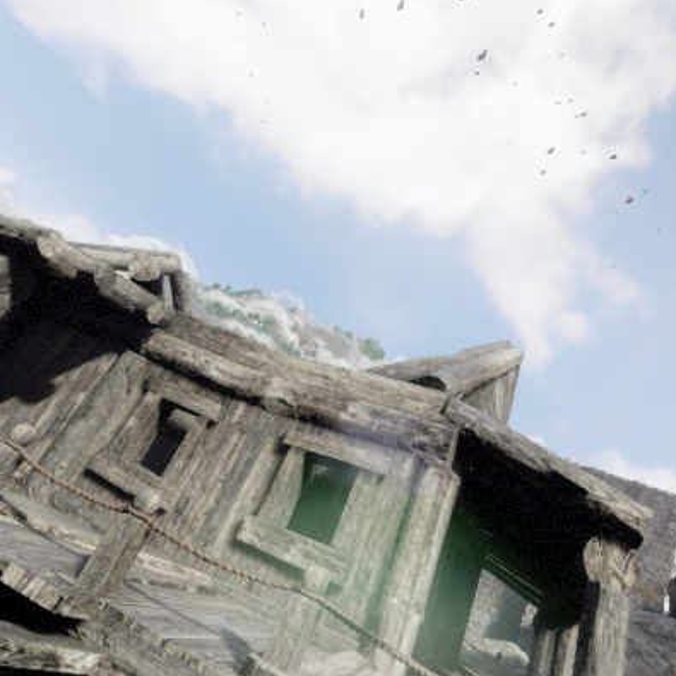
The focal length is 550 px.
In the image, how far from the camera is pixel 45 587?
3467mm

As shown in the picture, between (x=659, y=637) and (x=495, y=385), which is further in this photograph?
(x=659, y=637)

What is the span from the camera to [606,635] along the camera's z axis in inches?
184

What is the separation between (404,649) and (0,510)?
12.7ft

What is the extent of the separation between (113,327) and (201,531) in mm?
3577

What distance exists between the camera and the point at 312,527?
8601 mm

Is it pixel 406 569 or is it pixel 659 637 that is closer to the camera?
pixel 406 569

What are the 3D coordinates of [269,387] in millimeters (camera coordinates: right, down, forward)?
(-851, 671, 7056)

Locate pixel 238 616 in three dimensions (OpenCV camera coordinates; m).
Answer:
(-0.95, 2.72, 5.20)

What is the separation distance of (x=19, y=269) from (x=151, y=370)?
2.12m

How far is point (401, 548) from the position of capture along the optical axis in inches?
216

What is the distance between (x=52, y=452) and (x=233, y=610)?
3.44 m

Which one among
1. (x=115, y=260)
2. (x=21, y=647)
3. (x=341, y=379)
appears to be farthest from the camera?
(x=115, y=260)

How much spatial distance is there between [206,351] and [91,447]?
1.93m

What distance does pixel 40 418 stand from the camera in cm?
788

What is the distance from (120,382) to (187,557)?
110 inches

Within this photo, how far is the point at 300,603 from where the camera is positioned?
3537 mm

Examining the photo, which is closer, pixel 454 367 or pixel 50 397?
pixel 454 367

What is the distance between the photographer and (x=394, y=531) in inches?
224

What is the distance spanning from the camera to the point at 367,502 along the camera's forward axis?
5.90 m

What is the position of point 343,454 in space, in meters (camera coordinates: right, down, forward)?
(0.07, 1.37, 6.23)

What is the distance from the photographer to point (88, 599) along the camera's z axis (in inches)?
141

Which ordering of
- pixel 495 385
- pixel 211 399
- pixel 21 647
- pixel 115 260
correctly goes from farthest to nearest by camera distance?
1. pixel 115 260
2. pixel 495 385
3. pixel 211 399
4. pixel 21 647
